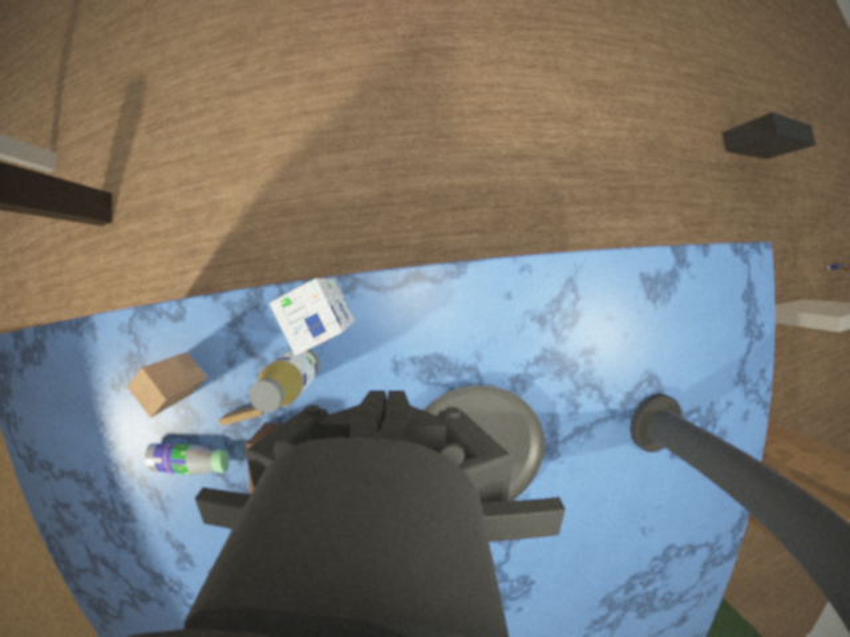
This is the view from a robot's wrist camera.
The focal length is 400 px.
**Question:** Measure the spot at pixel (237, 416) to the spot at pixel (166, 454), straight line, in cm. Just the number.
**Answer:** 13

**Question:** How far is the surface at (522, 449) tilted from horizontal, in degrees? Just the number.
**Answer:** 1

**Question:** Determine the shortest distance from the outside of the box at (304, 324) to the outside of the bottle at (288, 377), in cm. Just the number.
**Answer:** 2

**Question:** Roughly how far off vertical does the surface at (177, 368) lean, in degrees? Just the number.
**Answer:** 0

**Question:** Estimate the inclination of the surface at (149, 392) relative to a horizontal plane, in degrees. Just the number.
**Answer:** 1

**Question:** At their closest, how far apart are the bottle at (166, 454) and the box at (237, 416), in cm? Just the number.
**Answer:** 4

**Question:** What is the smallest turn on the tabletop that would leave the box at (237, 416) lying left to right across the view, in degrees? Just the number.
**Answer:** 17

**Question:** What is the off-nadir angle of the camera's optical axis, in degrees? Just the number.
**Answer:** 6

